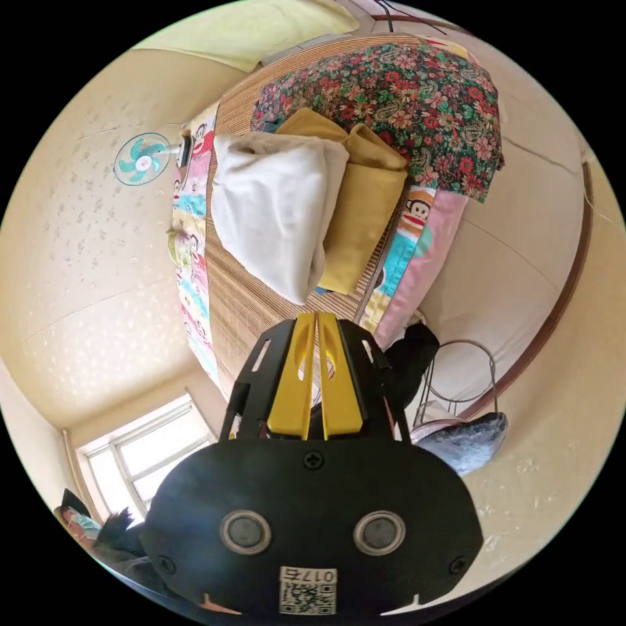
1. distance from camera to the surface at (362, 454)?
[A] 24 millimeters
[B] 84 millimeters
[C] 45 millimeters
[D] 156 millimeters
[C] 45 millimeters
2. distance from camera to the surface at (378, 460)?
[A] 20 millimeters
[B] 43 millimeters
[B] 43 millimeters
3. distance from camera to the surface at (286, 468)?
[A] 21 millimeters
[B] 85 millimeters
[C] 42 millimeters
[C] 42 millimeters
